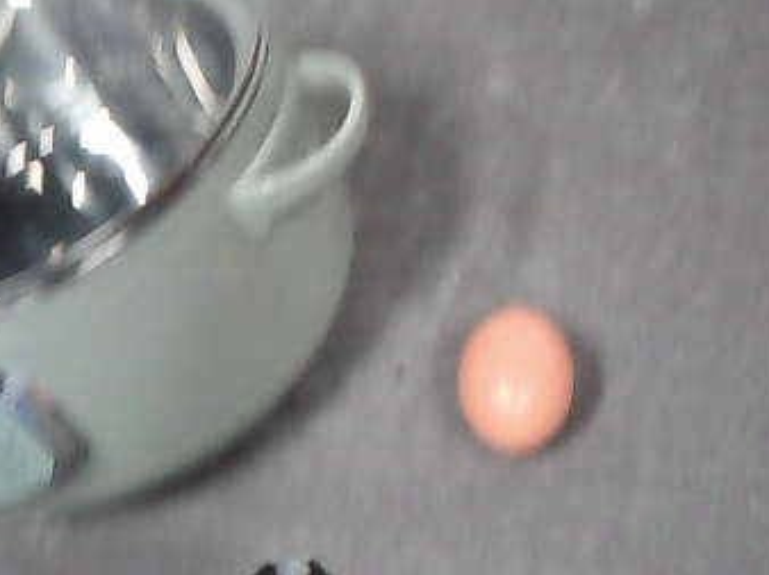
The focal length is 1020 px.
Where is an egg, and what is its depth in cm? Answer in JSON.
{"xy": [517, 380], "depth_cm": 37.2}
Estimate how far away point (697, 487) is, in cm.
36.6
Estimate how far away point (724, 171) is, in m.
0.443
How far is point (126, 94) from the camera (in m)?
0.475
